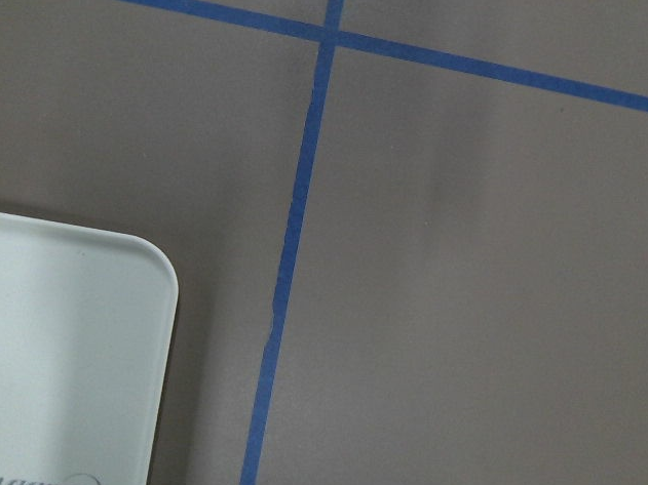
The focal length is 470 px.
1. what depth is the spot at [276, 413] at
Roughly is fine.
32 centimetres
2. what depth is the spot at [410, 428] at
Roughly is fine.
33 centimetres
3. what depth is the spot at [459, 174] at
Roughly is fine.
32 centimetres
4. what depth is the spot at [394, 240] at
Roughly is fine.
32 centimetres
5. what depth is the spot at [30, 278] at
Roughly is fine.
30 centimetres
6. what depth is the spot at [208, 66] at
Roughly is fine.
31 centimetres
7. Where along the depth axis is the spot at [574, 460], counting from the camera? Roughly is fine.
34 centimetres
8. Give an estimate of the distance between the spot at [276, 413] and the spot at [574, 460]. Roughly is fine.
22 centimetres
